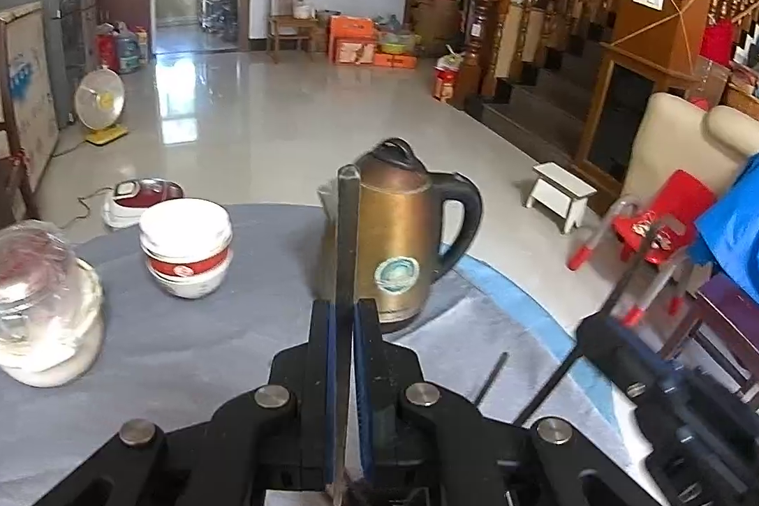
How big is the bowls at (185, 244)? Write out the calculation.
Actual span ~ 13.5 cm
Opposite edges: (185, 197), (185, 299)
Span in pixels = 299 - 197 = 102 px
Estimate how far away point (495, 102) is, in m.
3.073
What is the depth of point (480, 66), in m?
3.091
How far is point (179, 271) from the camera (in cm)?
49.7
